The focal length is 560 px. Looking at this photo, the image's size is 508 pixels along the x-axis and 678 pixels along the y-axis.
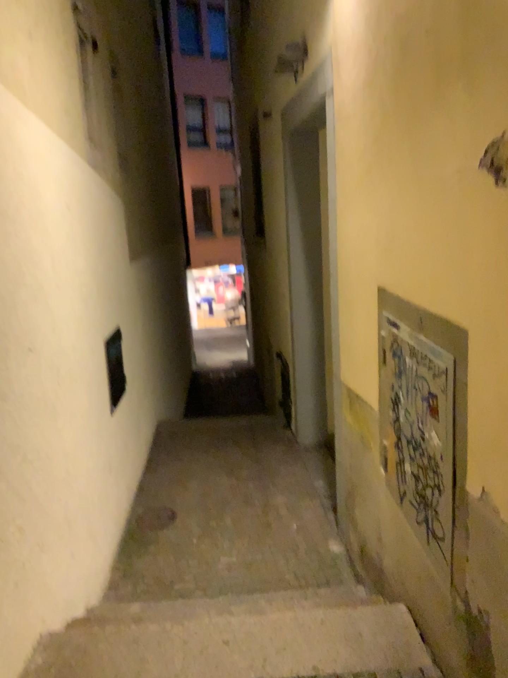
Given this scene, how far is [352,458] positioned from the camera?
3.06 m

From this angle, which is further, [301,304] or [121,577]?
[301,304]

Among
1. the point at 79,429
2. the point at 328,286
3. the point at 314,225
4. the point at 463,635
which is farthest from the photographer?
the point at 314,225

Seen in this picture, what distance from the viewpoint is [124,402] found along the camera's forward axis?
13.9 feet

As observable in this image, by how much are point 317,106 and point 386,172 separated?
191 cm

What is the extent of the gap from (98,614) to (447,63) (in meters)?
2.29

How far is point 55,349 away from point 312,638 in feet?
5.22

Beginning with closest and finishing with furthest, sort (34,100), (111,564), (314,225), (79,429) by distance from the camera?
(34,100), (79,429), (111,564), (314,225)

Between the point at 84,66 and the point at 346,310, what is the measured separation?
2227mm

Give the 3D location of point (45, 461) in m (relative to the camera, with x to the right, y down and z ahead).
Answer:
(-0.84, 0.52, 2.29)

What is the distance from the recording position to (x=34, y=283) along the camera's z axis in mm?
2289

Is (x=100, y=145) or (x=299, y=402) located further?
(x=299, y=402)

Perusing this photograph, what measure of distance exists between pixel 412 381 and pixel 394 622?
93cm

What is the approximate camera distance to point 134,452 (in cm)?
444

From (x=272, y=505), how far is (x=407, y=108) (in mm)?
2999

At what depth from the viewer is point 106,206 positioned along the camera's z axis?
3877 mm

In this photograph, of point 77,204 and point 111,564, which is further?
point 111,564

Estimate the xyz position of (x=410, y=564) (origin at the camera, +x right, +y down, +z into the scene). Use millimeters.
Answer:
(573, 847, 2059)

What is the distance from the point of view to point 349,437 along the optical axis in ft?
10.1

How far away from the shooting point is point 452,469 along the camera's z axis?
5.06 feet

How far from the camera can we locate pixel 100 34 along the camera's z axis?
12.3ft

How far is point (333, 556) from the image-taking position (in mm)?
3330

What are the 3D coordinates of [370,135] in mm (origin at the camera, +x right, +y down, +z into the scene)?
(462, -771, 2219)
